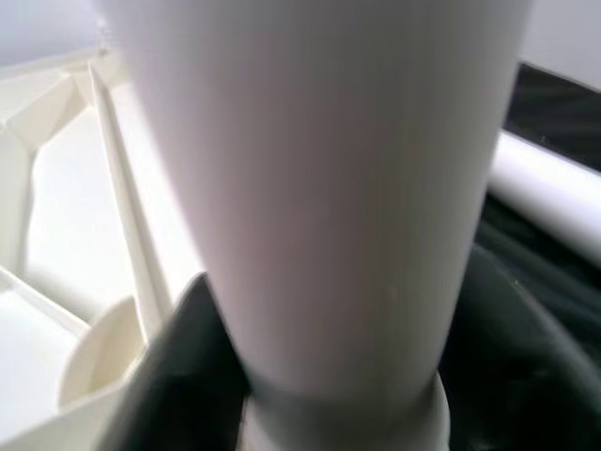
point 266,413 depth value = 6.5cm.
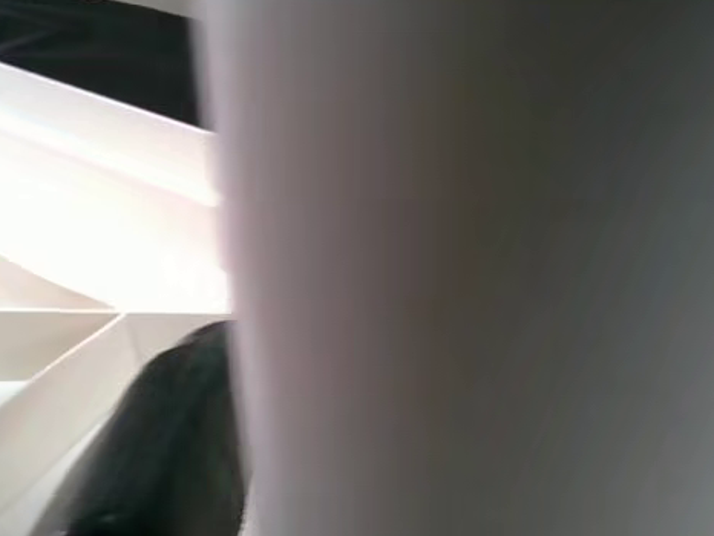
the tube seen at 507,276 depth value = 5.6cm.
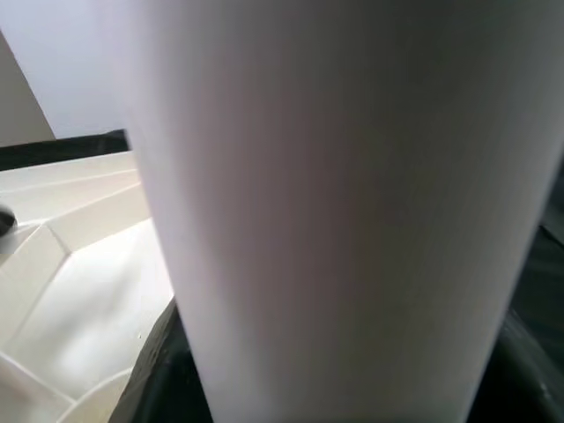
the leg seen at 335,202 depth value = 4.3cm.
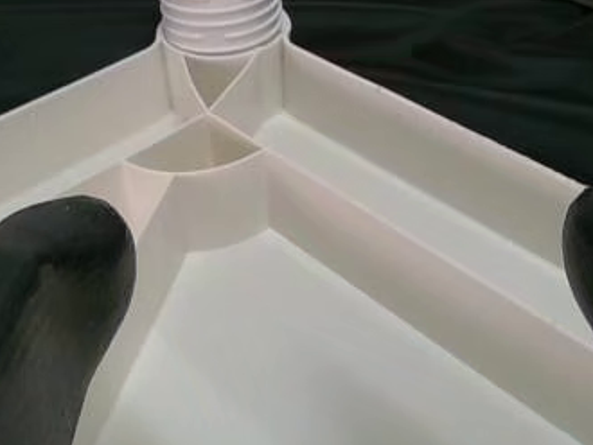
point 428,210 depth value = 23.6cm.
